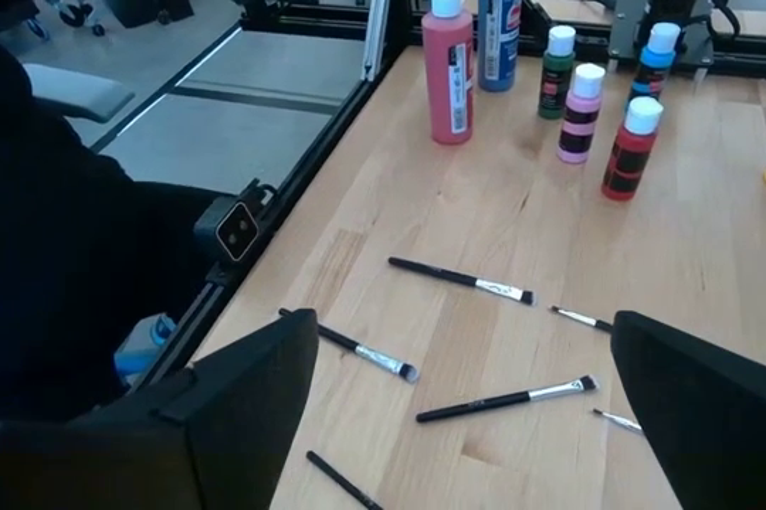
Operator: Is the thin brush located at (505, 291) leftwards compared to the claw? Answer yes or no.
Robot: no
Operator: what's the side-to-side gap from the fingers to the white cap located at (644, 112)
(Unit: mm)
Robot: right 174 millimetres
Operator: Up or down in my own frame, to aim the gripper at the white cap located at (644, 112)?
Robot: up
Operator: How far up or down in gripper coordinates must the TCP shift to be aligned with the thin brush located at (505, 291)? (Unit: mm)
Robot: down 116 millimetres
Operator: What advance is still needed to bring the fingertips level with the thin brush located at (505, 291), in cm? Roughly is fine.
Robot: approx. 26 centimetres
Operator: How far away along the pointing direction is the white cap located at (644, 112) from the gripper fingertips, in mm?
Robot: approx. 311 millimetres
